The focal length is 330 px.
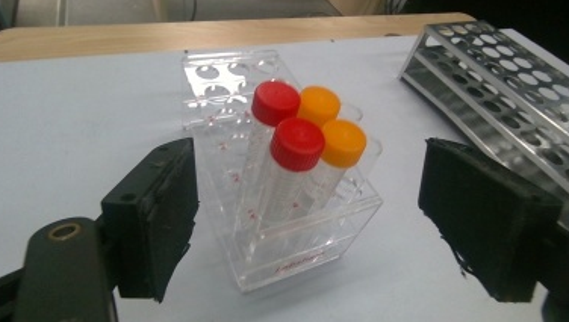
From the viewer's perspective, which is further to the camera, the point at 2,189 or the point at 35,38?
the point at 35,38

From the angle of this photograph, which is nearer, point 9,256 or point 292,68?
point 9,256

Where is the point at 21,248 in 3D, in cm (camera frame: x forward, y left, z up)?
(20.1, 16.5, -5.5)

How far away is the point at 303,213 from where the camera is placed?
0.566 ft

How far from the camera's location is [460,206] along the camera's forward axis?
0.286 ft

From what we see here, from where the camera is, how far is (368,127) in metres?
0.344

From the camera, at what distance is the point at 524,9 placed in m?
1.034

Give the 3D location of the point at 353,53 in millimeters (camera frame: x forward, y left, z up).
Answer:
(437, -91, 143)

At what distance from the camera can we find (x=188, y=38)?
42.5cm

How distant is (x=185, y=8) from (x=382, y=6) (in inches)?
42.95

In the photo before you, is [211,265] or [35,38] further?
[35,38]

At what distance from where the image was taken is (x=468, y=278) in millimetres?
250

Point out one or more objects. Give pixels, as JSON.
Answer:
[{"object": "clear plastic rack", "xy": [291, 226]}]

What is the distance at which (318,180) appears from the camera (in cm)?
15.8

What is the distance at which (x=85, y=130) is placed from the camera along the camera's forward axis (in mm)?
270

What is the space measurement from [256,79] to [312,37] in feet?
0.924

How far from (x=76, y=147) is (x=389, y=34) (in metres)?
0.487

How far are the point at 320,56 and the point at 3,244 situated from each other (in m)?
0.361
